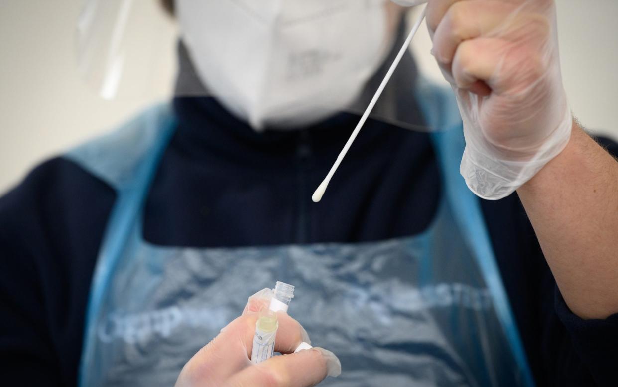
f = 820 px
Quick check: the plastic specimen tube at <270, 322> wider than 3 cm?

no

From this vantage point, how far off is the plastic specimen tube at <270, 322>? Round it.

Approximately 48 cm.

